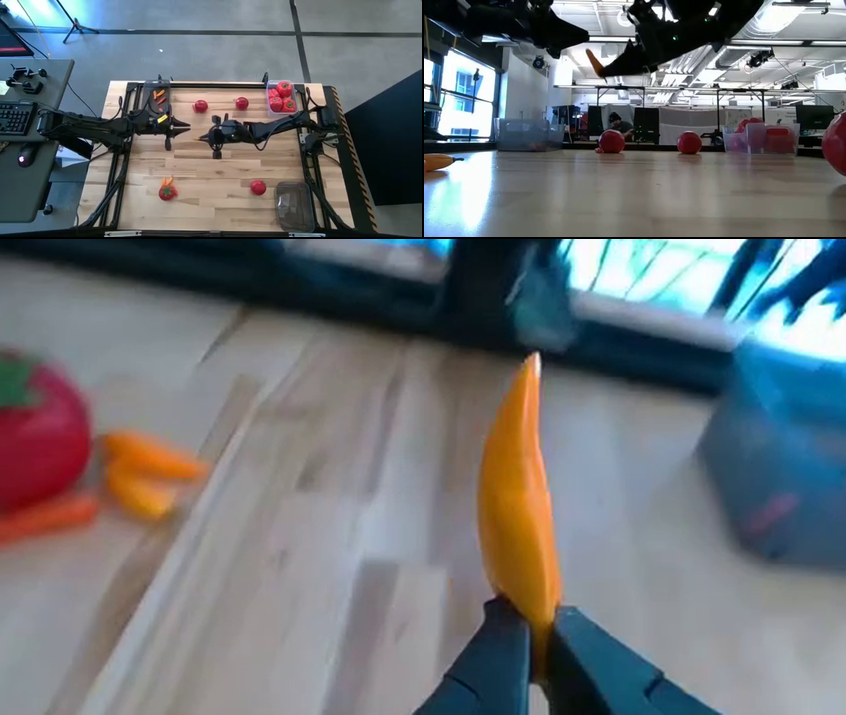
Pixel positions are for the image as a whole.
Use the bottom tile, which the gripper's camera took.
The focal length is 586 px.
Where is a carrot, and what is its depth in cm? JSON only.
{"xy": [517, 520], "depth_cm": 10.6}
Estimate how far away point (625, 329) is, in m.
0.491
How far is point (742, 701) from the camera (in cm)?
28.3
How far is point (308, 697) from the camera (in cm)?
23.9
